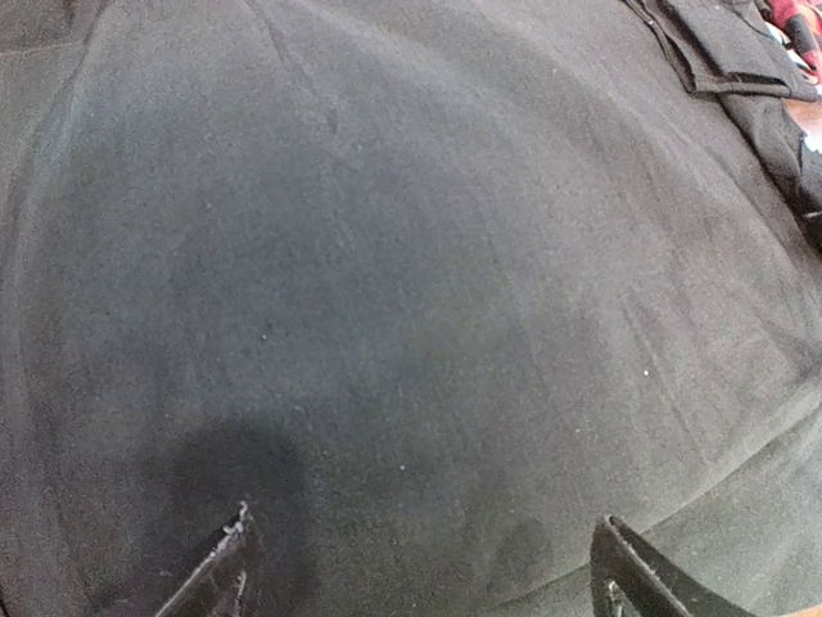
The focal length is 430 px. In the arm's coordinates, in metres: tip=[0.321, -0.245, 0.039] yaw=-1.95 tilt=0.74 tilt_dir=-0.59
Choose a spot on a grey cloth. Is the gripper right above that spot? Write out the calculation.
Grey cloth: pixel (418, 277)
Spot straight below the gripper: (410, 528)
Offset right in the image: about 0.002 m
Offset up in the image: about 0.077 m
Image right, in the arm's axes = (cos(yaw), sin(yaw)) = (cos(-1.95), sin(-1.95)) = (-0.370, -0.929)
Image up, in the arm's axes = (-sin(yaw), cos(yaw)) = (0.929, -0.370)
Move = offset right * image right + offset up * image up = 0.002 * (-0.370, -0.929) + 0.077 * (0.929, -0.370) = (0.071, -0.030) m
New position = tip + move = (0.321, -0.245) + (0.071, -0.030) = (0.392, -0.275) m
Length of the move = sqrt(0.071^2 + (-0.030)^2) = 0.077 m
Lined up (within 0.02 m)? 0.077 >= 0.02, so no
